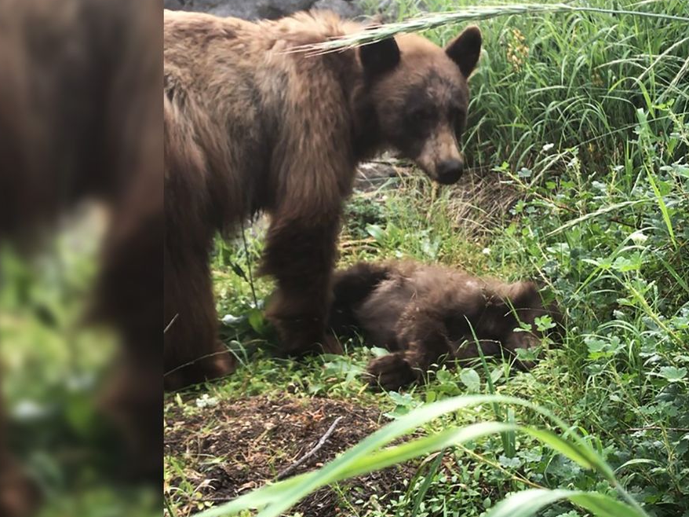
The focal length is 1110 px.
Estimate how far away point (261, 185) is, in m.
2.602
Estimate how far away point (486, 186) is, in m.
2.337
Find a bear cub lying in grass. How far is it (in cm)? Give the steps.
Location: (432, 316)
Endpoints: (332, 312), (559, 322)
Size in pixels = sqrt((559 - 332)**2 + (322 - 312)**2) = 227 px
Actual size ~ 47.7 cm
Depth = focal length * actual size / size in pixels = 1110 * 47.7 / 227 = 233.2 cm
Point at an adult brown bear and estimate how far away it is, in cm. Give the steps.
Location: (286, 156)
Endpoints: (165, 385), (398, 35)
Size in pixels = sqrt((398 - 165)**2 + (385 - 35)**2) = 420 px
Actual size ~ 94.3 cm
Depth = focal length * actual size / size in pixels = 1110 * 94.3 / 420 = 249.2 cm
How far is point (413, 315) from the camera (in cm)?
234.2
